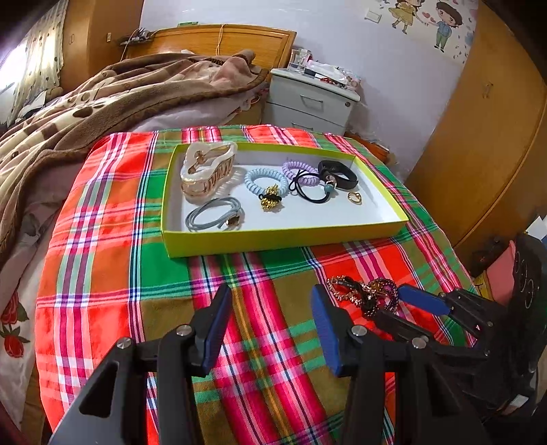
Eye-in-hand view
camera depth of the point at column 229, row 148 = 24 cm
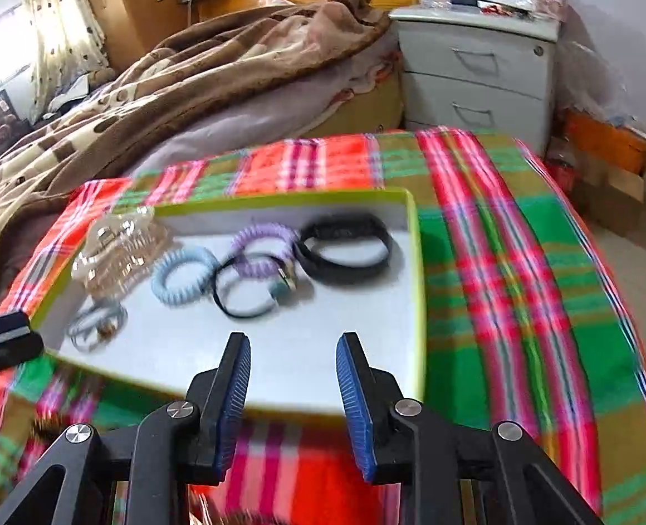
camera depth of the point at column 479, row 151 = 30 cm
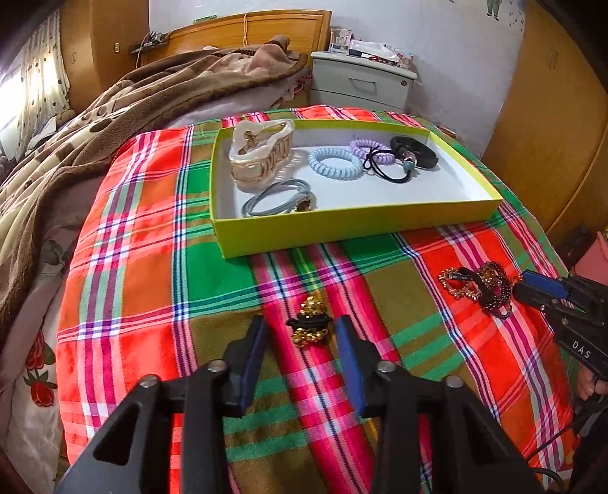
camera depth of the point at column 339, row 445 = 9 cm
